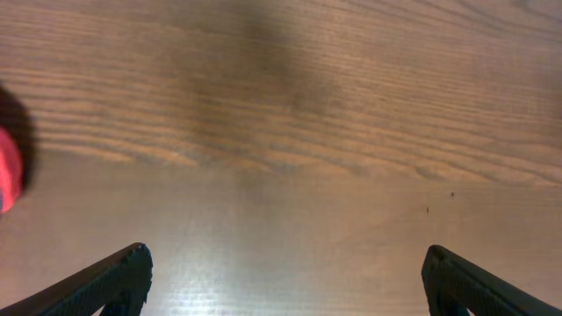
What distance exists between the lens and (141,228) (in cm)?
26.7

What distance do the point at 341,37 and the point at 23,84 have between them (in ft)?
1.059

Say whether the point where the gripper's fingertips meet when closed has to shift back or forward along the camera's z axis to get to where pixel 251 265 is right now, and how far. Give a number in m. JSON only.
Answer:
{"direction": "forward", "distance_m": 0.187}

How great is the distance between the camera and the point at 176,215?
274 millimetres

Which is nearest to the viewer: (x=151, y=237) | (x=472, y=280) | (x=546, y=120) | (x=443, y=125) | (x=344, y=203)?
(x=472, y=280)

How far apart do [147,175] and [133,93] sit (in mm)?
83

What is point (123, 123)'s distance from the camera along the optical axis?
0.899 feet

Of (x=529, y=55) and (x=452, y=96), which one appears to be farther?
(x=529, y=55)

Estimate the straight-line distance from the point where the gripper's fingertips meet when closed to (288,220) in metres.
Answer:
0.200

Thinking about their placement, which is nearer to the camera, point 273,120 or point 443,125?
point 273,120

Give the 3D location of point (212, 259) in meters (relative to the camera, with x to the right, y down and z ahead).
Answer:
(-0.069, 0.098, 0.276)

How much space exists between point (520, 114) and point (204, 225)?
0.409 m

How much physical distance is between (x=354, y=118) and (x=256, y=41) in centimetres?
13.6

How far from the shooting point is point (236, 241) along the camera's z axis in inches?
11.09

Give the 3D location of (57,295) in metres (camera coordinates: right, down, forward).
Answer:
(-0.050, 0.030, 0.062)

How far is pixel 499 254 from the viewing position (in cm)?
33.4

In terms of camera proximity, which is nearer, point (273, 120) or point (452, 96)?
point (273, 120)

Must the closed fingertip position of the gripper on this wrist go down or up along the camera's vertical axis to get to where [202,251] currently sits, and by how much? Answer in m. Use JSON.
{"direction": "down", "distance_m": 0.056}

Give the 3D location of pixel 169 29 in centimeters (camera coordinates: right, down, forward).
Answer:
(-11.8, -13.3, 29.2)

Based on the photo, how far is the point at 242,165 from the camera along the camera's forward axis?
291 mm

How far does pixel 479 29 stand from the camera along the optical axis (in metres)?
0.365

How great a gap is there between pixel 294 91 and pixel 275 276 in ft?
0.636

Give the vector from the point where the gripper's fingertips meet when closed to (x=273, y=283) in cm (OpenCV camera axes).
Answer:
(-0.9, 9.1, 18.9)

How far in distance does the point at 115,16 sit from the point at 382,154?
1.033ft

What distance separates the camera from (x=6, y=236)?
0.247 meters

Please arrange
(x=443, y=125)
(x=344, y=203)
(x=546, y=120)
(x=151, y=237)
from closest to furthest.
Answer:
(x=151, y=237) < (x=344, y=203) < (x=443, y=125) < (x=546, y=120)

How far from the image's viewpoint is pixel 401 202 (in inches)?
12.55
